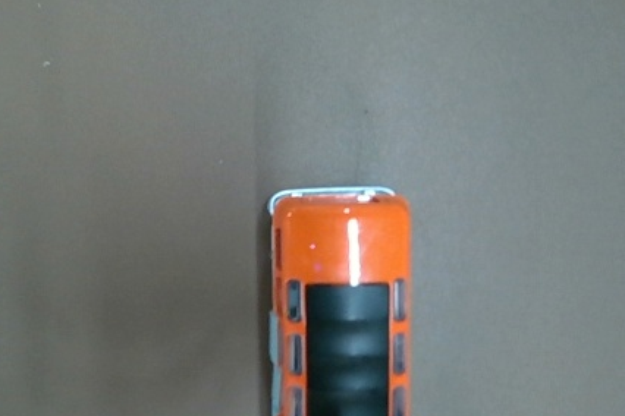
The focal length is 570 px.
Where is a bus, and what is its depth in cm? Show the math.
Location: (344, 353)
Edge pixels: (270, 350), (410, 349)
Size in pixels = √((410 − 270)² + (350 − 349)²) = 140 px
Physical size ≈ 5.0 cm
Depth = focal length × physical size ÷ size in pixels = 570 × 5.0 ÷ 140 = 20.4 cm
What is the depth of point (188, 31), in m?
0.23
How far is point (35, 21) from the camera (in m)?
0.23
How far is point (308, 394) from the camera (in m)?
0.20
